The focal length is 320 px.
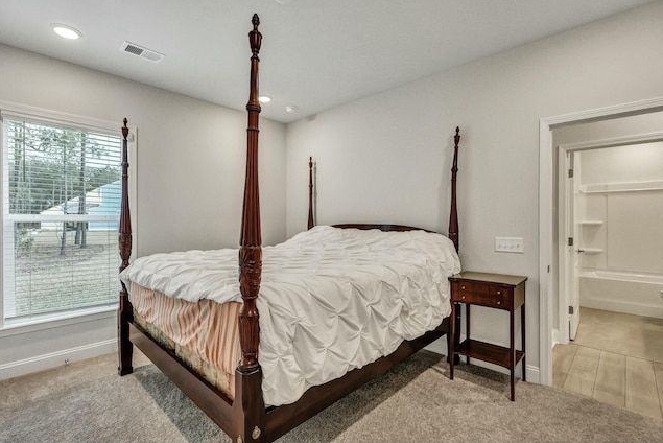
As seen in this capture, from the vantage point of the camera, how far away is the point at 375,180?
3553mm

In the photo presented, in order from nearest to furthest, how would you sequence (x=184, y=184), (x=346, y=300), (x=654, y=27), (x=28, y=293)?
(x=346, y=300)
(x=654, y=27)
(x=28, y=293)
(x=184, y=184)

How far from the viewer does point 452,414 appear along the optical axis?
2014 mm

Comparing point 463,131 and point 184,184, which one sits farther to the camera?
point 184,184

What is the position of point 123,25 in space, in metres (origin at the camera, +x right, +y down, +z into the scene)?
(-1.50, -1.41, 2.30)

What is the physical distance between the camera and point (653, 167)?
13.6ft

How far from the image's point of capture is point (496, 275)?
2590 millimetres

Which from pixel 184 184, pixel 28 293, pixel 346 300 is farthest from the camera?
pixel 184 184

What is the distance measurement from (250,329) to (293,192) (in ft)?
11.0

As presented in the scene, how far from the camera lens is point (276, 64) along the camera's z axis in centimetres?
288

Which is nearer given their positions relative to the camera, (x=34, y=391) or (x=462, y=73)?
(x=34, y=391)

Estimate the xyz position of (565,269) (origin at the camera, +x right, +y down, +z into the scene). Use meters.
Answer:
(2.33, 0.47, 3.17)

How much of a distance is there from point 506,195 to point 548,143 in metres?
0.48

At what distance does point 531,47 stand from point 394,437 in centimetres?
294

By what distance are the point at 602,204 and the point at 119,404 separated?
5.93 metres

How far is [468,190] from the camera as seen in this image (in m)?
2.84

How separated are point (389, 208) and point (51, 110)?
10.5 ft

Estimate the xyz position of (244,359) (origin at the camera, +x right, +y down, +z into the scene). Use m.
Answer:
(-0.35, 0.56, 1.29)

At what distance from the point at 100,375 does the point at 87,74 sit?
8.57 ft

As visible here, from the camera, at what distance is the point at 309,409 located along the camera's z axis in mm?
1551

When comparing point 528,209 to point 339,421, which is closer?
point 339,421

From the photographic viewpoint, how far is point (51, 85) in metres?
2.72

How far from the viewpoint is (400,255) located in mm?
2536
